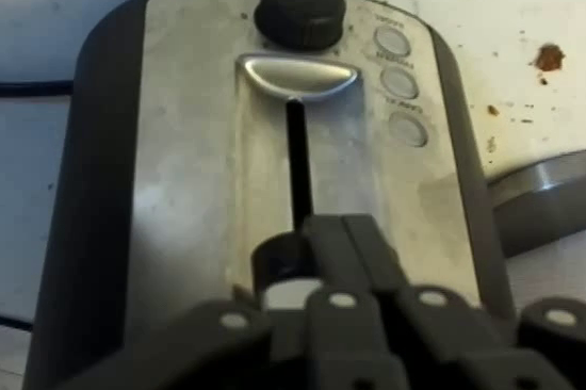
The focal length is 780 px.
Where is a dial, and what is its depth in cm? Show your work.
Pixel: (300, 12)
Opposite edges: (255, 6), (344, 17)
Span in pixels = √((344 - 255)² + (17 - 6)²) = 90 px
Real span ≈ 2.7 cm
Depth = focal length × real span / span in pixels = 780 × 2.7 / 90 = 23.4 cm
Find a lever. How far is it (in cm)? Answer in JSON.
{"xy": [299, 78], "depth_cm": 23.2}
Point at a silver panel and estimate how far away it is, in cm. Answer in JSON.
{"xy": [192, 188], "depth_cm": 20.1}
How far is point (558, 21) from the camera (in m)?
0.292
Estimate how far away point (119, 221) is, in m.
0.199
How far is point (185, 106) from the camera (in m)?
0.220
